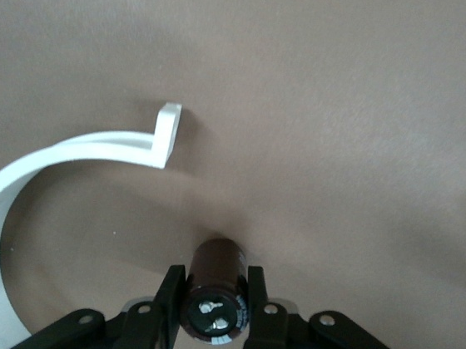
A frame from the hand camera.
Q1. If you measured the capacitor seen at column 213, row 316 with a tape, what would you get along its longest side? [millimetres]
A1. Approx. 52 mm.

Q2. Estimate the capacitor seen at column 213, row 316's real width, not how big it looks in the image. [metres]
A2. Approx. 0.025 m.

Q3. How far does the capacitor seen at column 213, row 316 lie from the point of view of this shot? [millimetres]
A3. Approx. 133 mm.

